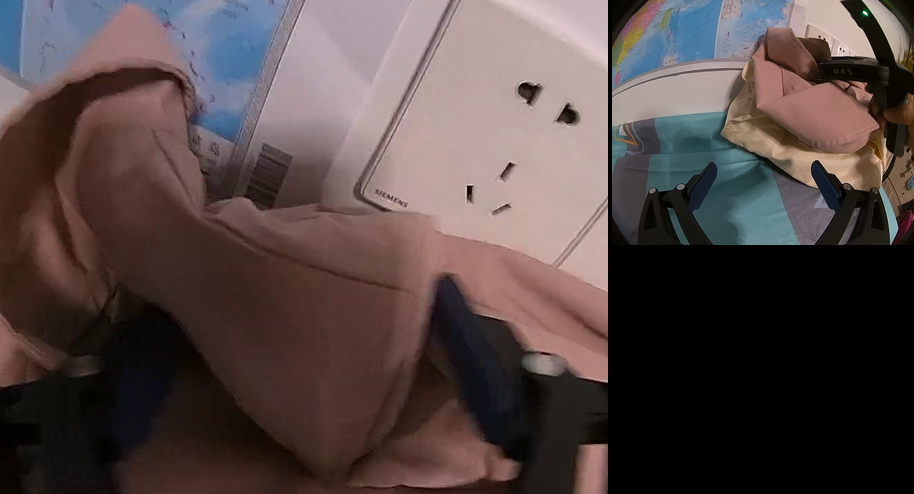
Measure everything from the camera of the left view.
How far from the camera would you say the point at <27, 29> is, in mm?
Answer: Looks like 169 mm.
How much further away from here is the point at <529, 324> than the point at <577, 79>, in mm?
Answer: Around 43 mm, I think.
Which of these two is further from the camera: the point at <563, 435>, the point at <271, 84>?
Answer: I'd go with the point at <271, 84>.
